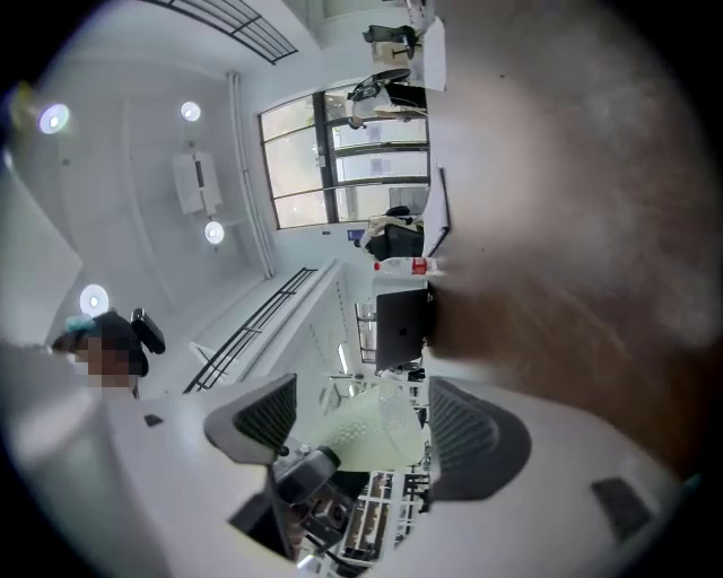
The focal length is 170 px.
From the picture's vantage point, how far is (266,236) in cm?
427.5

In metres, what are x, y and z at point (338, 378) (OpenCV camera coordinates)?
(-0.280, 0.977, 1.774)

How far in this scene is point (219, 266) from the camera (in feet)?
12.440

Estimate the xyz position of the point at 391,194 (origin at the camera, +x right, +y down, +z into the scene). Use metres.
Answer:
(0.641, -2.220, 3.554)

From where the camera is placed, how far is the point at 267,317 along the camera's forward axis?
119.70 inches

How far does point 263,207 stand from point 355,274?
324.3 centimetres

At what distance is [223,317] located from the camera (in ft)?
10.759

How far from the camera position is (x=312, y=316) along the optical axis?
2.877 metres

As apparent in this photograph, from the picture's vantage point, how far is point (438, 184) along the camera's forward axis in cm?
44.0

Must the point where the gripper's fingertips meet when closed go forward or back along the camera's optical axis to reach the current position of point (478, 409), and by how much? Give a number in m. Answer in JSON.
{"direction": "back", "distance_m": 0.060}

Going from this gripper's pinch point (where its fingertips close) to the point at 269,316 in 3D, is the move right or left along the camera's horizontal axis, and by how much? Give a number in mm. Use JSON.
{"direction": "left", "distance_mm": 1831}

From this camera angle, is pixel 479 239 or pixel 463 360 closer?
pixel 479 239

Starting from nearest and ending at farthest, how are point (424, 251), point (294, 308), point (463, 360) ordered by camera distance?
point (463, 360), point (424, 251), point (294, 308)

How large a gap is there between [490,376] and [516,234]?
7.84 inches

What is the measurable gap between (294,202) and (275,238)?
45.73 inches

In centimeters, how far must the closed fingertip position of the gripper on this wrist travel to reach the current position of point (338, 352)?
427.6

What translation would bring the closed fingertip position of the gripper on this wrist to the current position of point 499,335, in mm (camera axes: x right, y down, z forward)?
(195, 8, 88)

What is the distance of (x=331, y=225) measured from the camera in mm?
4007

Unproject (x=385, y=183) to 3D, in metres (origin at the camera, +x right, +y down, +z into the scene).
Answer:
(0.517, -2.505, 3.526)

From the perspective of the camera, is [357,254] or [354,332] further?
[354,332]

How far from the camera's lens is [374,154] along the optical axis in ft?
10.626

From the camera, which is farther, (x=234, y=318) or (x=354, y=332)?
(x=354, y=332)

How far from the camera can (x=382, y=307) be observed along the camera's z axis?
0.536 metres

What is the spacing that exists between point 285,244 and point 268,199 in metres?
1.388

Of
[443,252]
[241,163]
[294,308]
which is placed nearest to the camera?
[443,252]

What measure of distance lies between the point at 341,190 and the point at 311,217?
1083 millimetres

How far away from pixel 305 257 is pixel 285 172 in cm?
239.3
